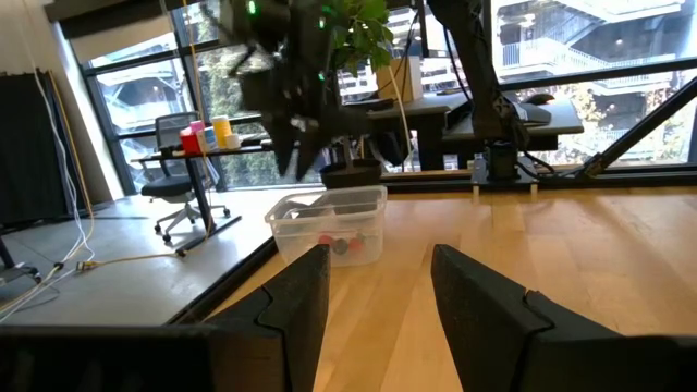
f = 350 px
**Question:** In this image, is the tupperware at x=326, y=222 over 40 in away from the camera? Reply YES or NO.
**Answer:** NO

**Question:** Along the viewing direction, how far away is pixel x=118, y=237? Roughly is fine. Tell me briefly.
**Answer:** 129 in, roughly.

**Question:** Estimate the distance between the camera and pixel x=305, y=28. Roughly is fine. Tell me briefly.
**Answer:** Approximately 16 in.

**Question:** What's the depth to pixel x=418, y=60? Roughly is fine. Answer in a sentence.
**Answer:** It's about 53 in away.

